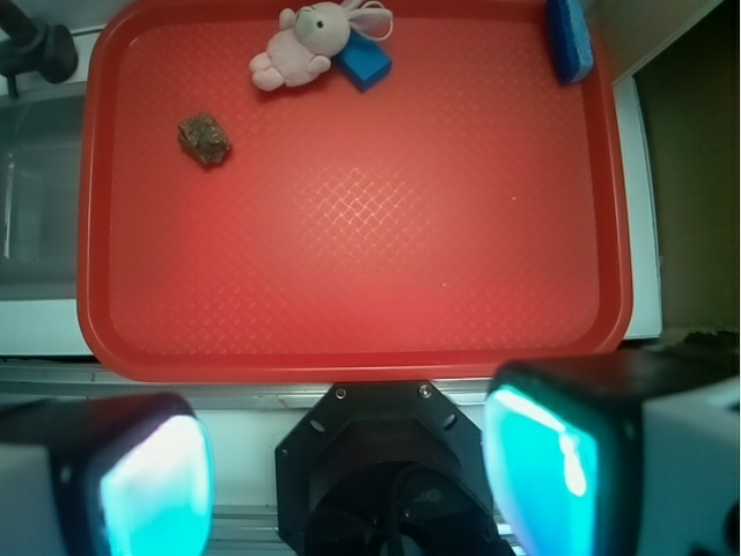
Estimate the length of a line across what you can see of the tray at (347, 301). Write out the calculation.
Real span ≈ 41.5 cm
Opposite edges: (80, 191), (623, 191)
Span in pixels = 623 - 80 = 543 px
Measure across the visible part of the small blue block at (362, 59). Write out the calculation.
Real span ≈ 3.3 cm
Opposite edges: (346, 75), (377, 45)
Span in pixels = √((377 - 346)² + (75 - 45)²) = 43 px
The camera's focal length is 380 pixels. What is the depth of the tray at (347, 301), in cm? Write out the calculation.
Distance from the camera = focal length × real span / span in pixels = 380 × 41.5 / 543 = 29.0 cm
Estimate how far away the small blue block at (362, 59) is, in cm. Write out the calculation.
Distance from the camera = focal length × real span / span in pixels = 380 × 3.3 / 43 = 29.2 cm
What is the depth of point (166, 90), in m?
0.288
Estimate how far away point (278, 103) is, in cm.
29.1
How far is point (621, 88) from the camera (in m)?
0.311
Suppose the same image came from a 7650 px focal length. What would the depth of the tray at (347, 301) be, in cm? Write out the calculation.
Distance from the camera = focal length × real span / span in pixels = 7650 × 41.5 / 543 = 584.7 cm
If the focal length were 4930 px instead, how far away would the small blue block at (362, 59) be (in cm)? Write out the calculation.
Distance from the camera = focal length × real span / span in pixels = 4930 × 3.3 / 43 = 378.3 cm
